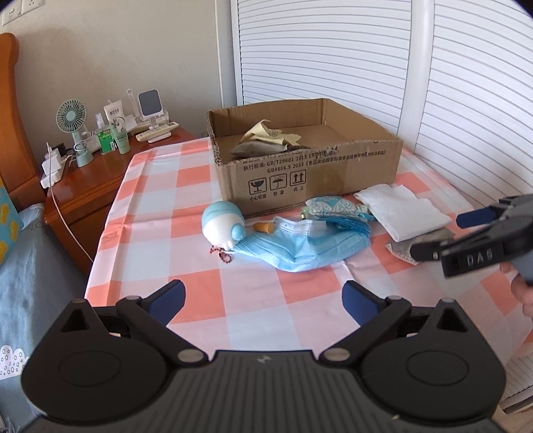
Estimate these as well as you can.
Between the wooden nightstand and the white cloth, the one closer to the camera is the white cloth.
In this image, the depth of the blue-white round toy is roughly 9.7 inches.
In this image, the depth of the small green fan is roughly 20.1 inches.
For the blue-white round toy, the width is 1.7 inches.
